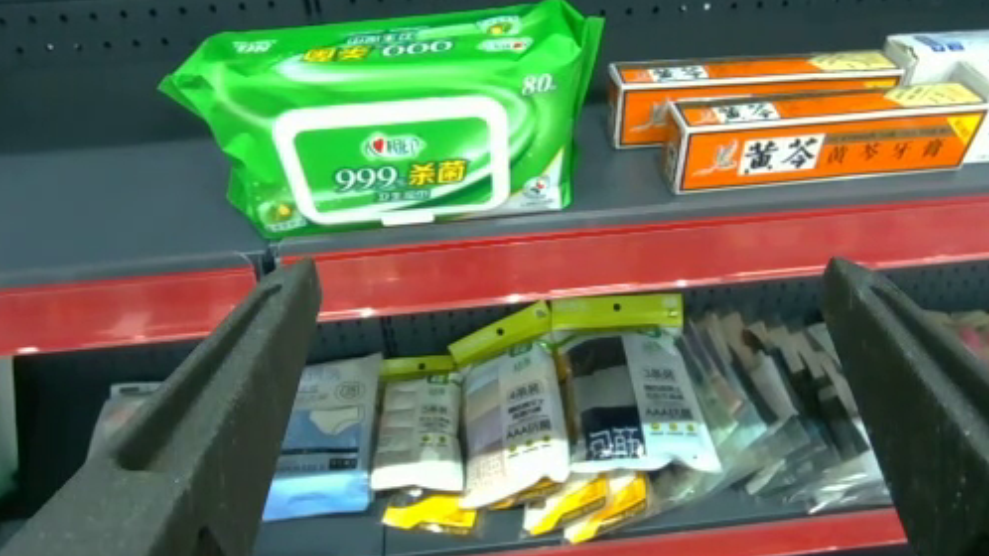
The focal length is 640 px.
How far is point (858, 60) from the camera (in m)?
0.43
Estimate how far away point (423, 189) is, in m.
0.35
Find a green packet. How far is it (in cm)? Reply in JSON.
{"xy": [392, 122], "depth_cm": 31.6}
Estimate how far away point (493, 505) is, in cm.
71.1
